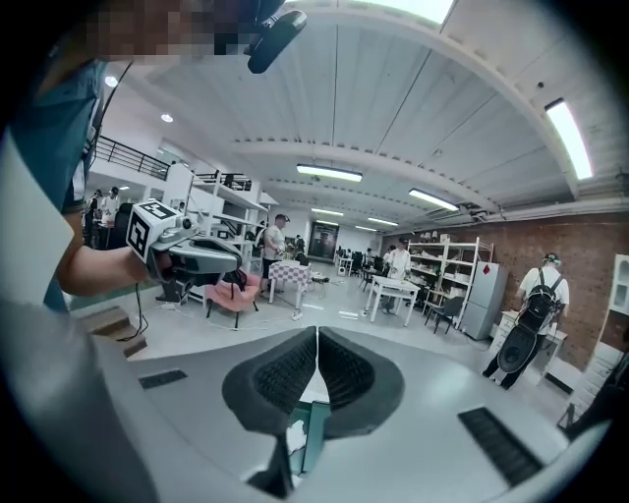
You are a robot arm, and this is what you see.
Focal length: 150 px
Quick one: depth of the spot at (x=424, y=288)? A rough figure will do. ~2.5 m.
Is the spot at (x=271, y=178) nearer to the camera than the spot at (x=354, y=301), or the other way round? The spot at (x=354, y=301).
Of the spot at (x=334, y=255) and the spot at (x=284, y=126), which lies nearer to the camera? The spot at (x=284, y=126).
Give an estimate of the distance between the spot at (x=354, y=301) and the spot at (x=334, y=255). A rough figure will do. ~1.6 m.
